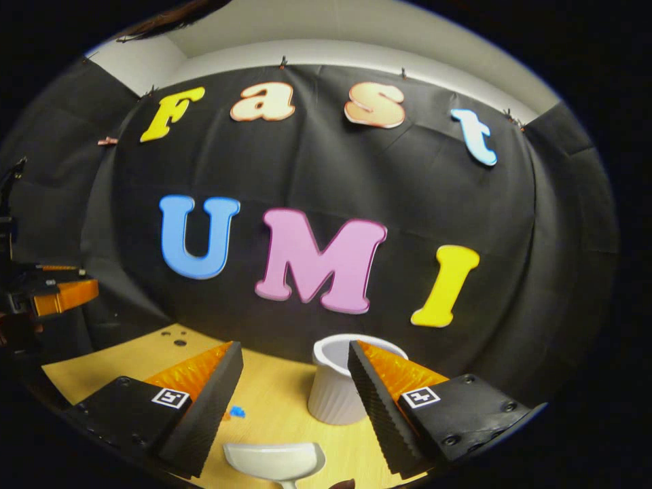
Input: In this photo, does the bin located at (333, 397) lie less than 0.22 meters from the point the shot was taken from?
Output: no
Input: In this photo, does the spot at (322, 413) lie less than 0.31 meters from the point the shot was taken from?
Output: no
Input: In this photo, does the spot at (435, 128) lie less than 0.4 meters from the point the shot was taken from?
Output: no
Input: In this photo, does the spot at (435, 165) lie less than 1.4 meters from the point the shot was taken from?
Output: yes
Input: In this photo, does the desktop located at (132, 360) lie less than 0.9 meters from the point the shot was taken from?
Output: yes
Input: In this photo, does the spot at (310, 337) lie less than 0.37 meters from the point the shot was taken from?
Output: no
